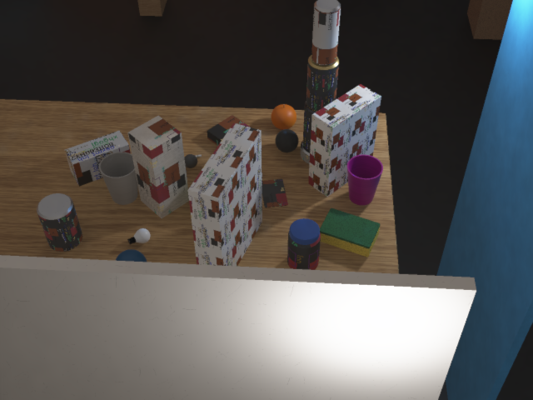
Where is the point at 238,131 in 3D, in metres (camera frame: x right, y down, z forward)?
(-0.054, -0.133, 1.364)

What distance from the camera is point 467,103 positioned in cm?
301.0

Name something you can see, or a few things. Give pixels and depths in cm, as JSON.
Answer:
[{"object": "can", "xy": [326, 32], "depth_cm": 142.5}, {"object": "box", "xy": [159, 166], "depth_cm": 146.4}]

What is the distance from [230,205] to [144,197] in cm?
33.2

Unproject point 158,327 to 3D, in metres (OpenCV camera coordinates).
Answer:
(-0.149, 0.175, 0.972)

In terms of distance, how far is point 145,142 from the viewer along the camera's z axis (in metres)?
1.435

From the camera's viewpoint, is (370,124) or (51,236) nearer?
(51,236)

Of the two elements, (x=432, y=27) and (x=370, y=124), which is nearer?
(x=370, y=124)

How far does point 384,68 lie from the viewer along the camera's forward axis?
10.455 feet

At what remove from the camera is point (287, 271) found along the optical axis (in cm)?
89.0

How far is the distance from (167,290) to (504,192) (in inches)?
37.55

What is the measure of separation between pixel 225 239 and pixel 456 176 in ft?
5.225

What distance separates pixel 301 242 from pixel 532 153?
1.615ft

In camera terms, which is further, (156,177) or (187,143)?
(187,143)

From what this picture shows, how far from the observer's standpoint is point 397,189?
2.657m

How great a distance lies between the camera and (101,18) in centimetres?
348.5

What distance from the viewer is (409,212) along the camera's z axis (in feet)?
8.445

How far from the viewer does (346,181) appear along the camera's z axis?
1635 millimetres
